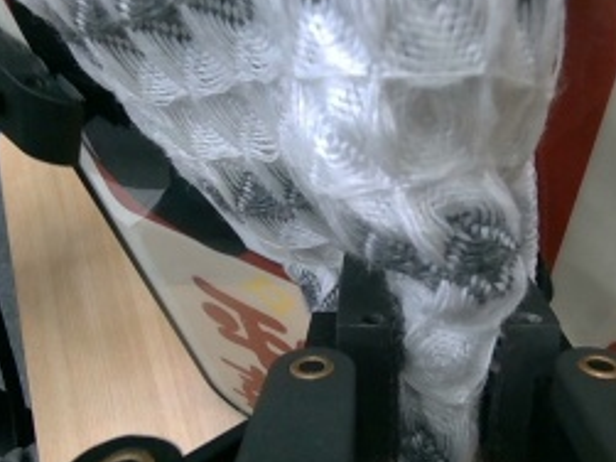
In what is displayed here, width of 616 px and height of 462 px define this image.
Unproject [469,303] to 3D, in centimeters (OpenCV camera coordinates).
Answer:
(2.3, 1.0, 7.2)

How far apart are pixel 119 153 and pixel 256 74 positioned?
94mm

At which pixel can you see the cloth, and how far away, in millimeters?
(354,97), 67 millimeters

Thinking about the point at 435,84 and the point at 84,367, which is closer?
the point at 435,84

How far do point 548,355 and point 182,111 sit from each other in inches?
2.59

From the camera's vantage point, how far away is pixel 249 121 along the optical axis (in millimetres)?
83

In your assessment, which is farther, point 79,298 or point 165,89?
point 79,298

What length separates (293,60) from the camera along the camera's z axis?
7.2cm

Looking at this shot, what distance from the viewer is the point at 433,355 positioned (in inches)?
2.96

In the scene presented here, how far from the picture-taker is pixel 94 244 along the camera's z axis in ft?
1.28

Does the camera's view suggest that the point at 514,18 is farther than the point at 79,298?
No

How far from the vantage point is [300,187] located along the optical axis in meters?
0.08

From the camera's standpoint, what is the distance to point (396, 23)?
0.201 ft

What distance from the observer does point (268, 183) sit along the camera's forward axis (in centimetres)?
8.8

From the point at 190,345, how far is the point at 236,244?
4.27 inches

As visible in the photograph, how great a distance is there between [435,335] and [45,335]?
1.153 ft

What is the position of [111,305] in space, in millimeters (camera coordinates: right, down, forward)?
(-125, 49, 361)

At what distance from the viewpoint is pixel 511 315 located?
0.07 m
